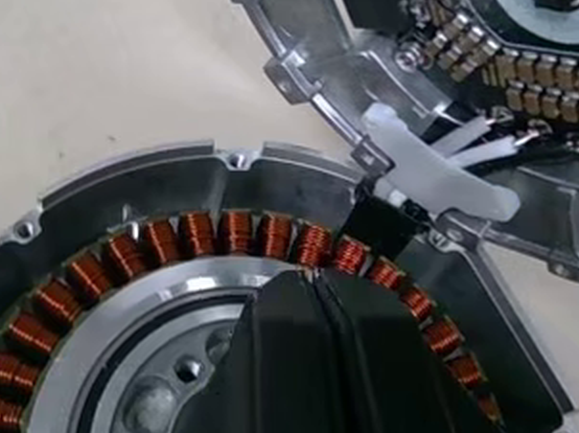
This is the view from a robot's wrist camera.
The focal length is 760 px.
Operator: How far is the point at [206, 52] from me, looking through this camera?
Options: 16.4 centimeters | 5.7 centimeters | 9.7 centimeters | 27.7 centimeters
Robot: 16.4 centimeters
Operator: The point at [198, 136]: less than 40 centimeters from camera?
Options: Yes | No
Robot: Yes
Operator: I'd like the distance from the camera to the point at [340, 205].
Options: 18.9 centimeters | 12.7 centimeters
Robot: 12.7 centimeters
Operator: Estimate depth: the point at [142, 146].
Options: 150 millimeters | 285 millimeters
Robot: 150 millimeters
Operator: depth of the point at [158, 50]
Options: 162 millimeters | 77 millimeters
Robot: 162 millimeters
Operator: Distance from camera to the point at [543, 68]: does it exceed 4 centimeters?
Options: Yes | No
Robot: Yes
